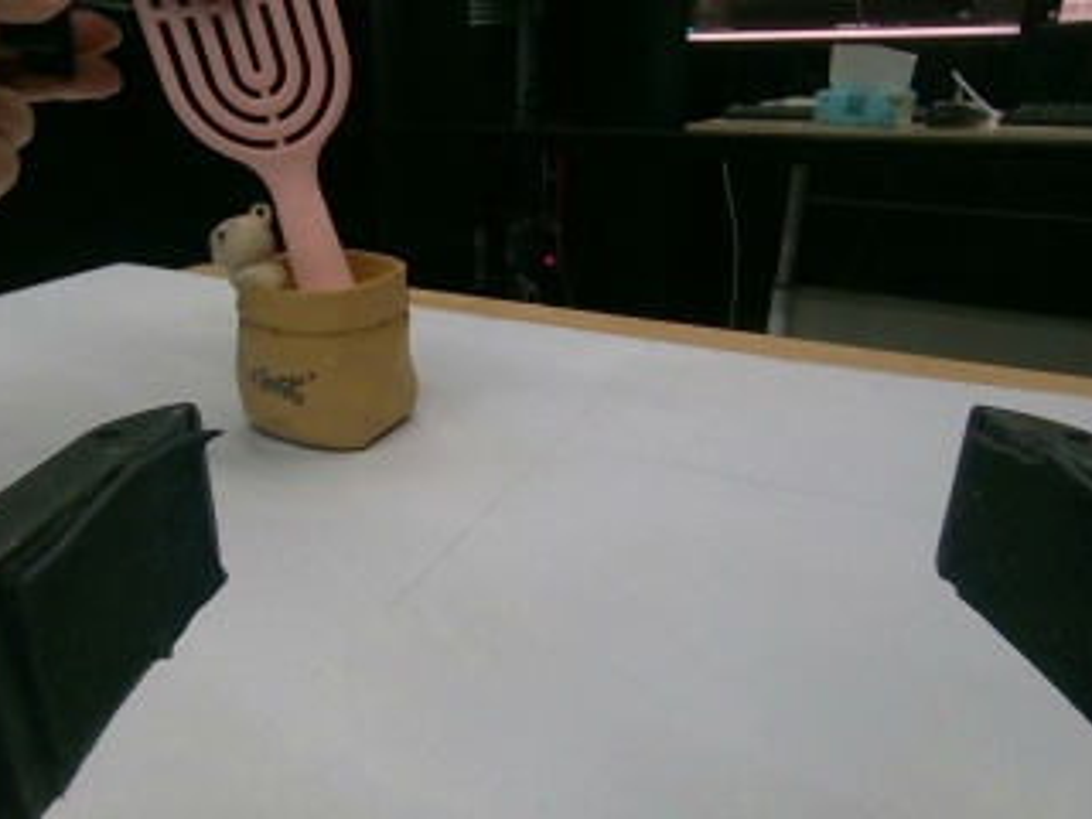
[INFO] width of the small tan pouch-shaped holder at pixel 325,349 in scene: 7.9 centimetres
